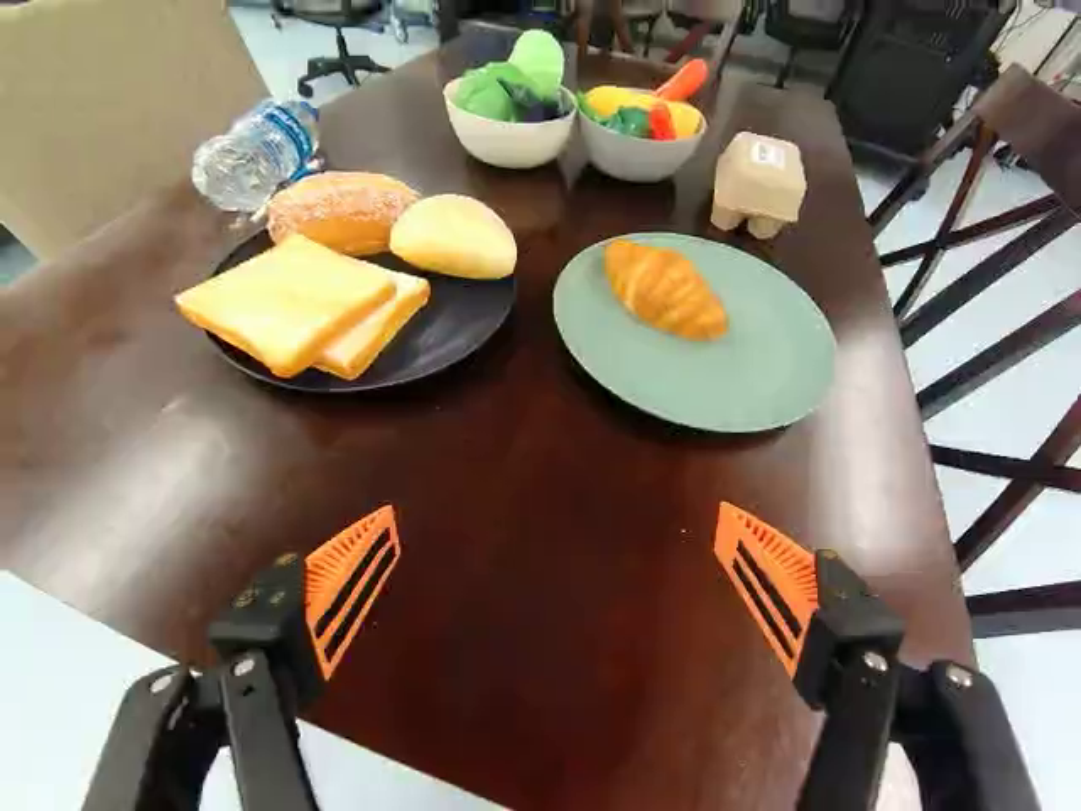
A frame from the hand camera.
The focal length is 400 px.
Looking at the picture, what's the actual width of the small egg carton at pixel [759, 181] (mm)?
98mm

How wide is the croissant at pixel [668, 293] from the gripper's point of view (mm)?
66mm

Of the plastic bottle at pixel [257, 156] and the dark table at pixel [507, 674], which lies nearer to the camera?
the dark table

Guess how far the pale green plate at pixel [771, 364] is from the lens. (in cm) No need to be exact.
35cm

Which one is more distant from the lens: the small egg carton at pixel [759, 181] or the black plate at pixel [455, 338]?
the small egg carton

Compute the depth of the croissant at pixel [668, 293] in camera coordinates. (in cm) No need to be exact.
35cm

